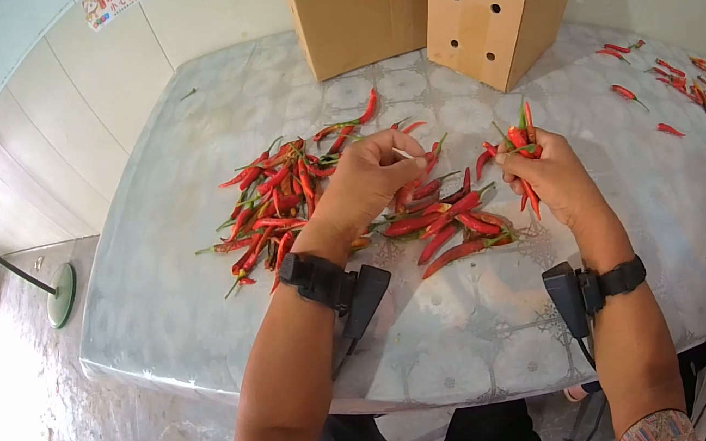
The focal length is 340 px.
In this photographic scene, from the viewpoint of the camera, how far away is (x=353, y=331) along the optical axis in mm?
298

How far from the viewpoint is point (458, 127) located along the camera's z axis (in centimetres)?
42.6

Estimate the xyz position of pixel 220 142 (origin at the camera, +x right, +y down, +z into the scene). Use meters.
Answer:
(-0.223, -0.127, 0.513)

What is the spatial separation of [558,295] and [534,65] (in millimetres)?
431

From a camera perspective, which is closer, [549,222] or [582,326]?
[582,326]

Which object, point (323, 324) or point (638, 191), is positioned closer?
point (323, 324)

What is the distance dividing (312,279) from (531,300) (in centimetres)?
21.9

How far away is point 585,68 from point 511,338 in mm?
513

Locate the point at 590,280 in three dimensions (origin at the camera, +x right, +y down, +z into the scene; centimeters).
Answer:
(20.2, 5.2, 23.2)

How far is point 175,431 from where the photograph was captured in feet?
3.123

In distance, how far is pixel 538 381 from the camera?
0.866ft

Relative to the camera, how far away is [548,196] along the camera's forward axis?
258mm

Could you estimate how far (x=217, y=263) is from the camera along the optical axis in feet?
1.302

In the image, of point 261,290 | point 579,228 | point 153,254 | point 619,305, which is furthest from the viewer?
point 153,254

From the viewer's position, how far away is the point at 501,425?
43.3cm

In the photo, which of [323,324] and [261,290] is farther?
[261,290]

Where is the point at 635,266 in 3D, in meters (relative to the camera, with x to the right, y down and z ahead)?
(0.248, 0.040, 0.217)

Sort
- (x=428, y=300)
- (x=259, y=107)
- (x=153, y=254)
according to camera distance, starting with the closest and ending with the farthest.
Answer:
1. (x=428, y=300)
2. (x=153, y=254)
3. (x=259, y=107)

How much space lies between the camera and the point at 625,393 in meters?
0.193

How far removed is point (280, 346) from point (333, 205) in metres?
0.128

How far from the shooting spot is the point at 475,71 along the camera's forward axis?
457mm

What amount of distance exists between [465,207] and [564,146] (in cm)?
12.3

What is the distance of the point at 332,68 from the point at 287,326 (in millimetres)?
421
